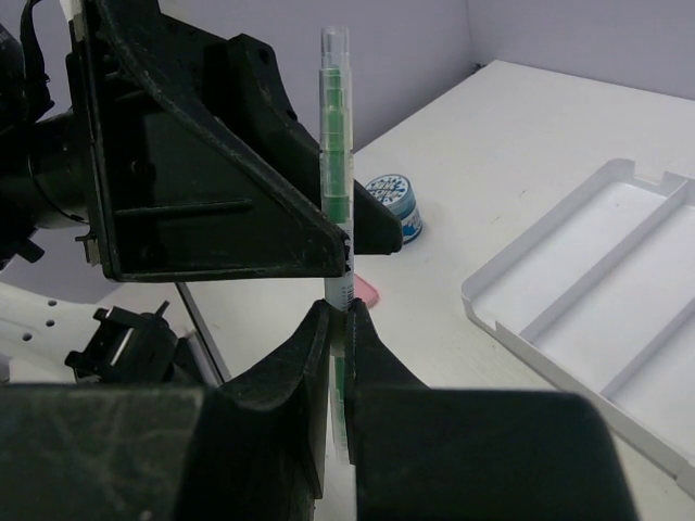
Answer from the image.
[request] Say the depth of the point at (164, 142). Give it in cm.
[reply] That's 14.3 cm.
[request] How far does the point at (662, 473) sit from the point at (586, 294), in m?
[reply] They're about 0.166 m apart.
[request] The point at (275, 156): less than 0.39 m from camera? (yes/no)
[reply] Yes.
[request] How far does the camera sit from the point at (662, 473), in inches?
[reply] 12.3 in, roughly.
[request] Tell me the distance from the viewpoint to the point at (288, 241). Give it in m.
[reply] It's roughly 0.131 m from the lens.
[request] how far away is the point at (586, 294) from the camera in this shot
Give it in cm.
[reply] 42.4 cm or so.
